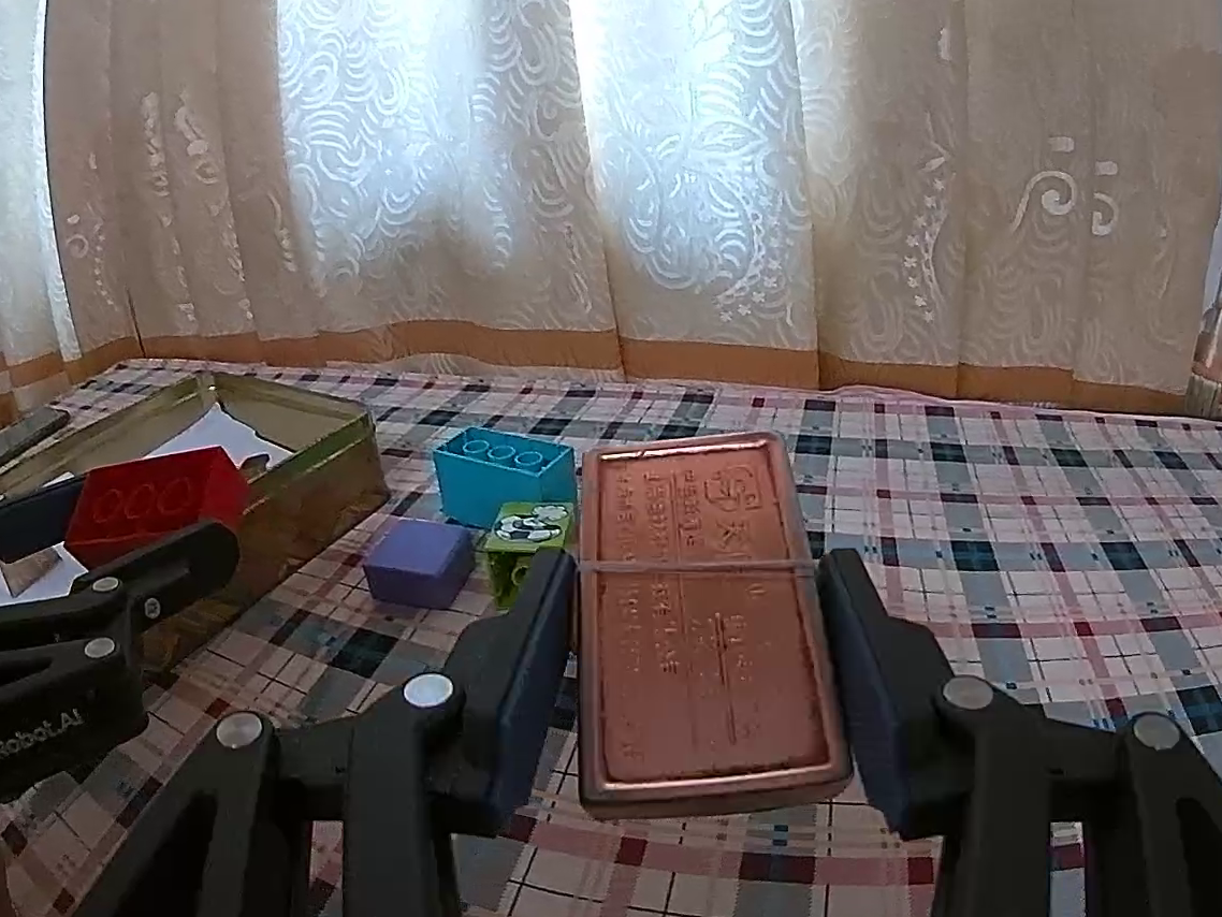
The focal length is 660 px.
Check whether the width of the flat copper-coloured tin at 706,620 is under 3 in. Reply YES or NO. YES
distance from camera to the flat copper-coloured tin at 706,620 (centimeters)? 10.5
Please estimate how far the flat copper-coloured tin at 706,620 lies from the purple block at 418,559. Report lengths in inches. 7.6
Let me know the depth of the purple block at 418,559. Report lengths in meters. 0.255
